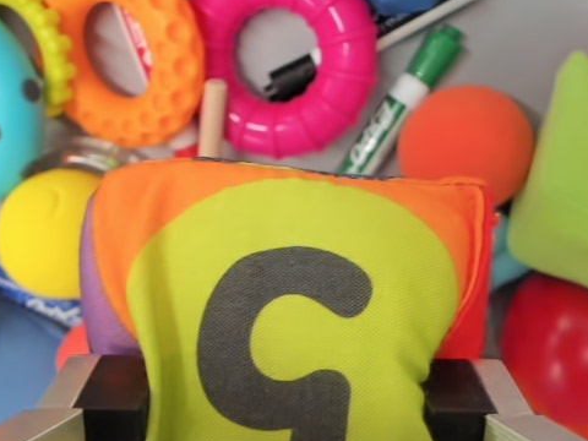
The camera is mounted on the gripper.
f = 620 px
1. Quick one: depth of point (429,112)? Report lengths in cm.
28.0 cm
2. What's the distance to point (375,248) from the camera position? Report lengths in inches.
4.2 in
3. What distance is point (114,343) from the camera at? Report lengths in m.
0.115 m
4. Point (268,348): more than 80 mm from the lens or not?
yes
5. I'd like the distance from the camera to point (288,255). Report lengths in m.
0.108 m
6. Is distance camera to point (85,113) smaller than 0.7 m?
yes
